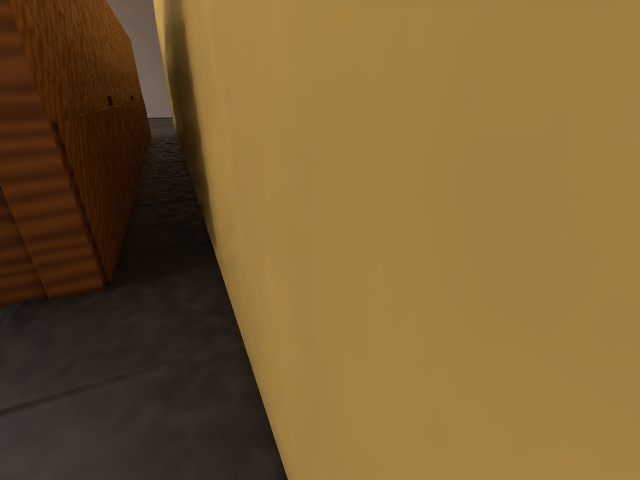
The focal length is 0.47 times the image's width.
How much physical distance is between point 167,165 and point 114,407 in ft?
7.589

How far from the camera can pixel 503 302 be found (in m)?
0.082

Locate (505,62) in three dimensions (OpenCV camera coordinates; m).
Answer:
(0.042, -0.041, 0.072)

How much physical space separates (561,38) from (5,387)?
91.8 cm

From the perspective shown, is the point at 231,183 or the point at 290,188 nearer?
the point at 290,188

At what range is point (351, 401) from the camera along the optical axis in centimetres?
18.9

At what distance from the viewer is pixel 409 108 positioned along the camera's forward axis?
0.335 ft

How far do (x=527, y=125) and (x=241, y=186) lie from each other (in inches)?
14.73

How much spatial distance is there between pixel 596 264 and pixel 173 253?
1215mm

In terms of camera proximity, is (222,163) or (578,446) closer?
(578,446)

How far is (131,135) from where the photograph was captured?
207.8cm

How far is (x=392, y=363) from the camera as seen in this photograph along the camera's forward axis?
5.46 inches

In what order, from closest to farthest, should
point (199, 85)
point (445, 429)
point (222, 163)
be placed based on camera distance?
point (445, 429)
point (222, 163)
point (199, 85)

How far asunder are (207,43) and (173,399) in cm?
61.7

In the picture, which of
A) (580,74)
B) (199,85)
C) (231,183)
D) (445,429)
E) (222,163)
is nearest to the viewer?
(580,74)

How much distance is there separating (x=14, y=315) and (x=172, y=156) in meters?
2.366

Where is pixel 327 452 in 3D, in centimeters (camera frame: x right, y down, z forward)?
(0.6, 17.2, 25.4)

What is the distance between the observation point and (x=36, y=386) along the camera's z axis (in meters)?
0.611

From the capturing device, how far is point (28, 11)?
72.0 cm

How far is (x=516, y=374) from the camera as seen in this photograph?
0.271ft

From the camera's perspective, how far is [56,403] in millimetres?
578

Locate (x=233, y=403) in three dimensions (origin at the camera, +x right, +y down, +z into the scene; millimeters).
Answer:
(-161, 304, 581)
